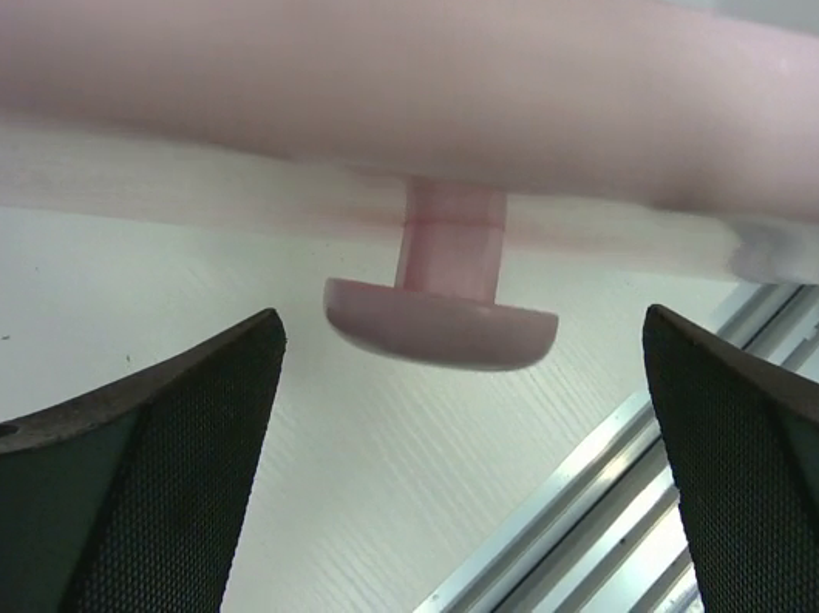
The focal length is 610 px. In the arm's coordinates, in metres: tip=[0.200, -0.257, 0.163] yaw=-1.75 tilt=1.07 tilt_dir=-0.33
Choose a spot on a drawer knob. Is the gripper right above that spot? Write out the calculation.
Drawer knob: at (441, 320)
Where the gripper would land: (457, 320)
Offset right in the picture: about -0.010 m
Offset up in the picture: about -0.001 m
Picture right, in the arm's axes = (cos(yaw), sin(yaw)) = (cos(-1.75), sin(-1.75)) = (-0.178, -0.984)
Picture up, in the arm's axes = (-sin(yaw), cos(yaw)) = (0.984, -0.178)
Move = offset right * picture right + offset up * picture up = -0.010 * (-0.178, -0.984) + (-0.001) * (0.984, -0.178) = (0.001, 0.010) m
New position = tip + move = (0.200, -0.257) + (0.001, 0.010) = (0.201, -0.247) m
Distance to move = sqrt(0.001^2 + 0.010^2) = 0.010 m
Lined up (within 0.02 m)? 0.010 < 0.02, so yes
